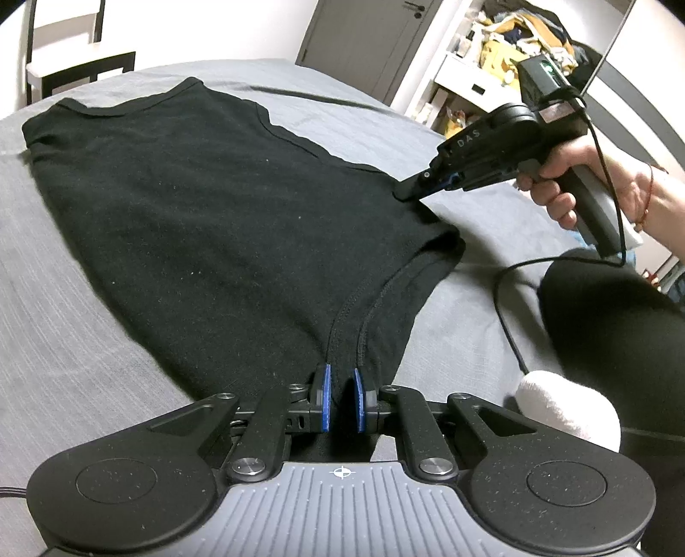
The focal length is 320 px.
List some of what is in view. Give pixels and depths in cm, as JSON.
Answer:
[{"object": "black cotton T-shirt", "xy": [223, 202], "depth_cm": 22.0}]

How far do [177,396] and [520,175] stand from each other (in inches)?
11.80

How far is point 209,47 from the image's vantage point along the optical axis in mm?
1353

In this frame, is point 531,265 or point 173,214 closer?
point 173,214

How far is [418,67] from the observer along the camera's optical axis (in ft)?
5.517

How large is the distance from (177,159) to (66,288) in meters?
0.148

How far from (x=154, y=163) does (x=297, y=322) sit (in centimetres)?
18.9

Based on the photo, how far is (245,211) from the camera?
0.724 feet

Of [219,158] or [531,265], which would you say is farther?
[531,265]

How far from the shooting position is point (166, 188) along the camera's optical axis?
0.208 meters

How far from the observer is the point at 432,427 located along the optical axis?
0.251ft

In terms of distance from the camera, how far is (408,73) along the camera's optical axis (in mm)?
1732

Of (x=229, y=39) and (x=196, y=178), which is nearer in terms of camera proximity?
(x=196, y=178)

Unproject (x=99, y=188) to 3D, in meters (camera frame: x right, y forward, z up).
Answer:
(-0.184, 0.182, 0.084)

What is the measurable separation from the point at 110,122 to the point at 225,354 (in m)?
0.294

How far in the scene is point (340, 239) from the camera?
238mm

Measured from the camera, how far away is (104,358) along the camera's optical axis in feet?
0.447

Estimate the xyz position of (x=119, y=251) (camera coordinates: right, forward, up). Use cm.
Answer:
(-13.9, 16.5, 3.0)
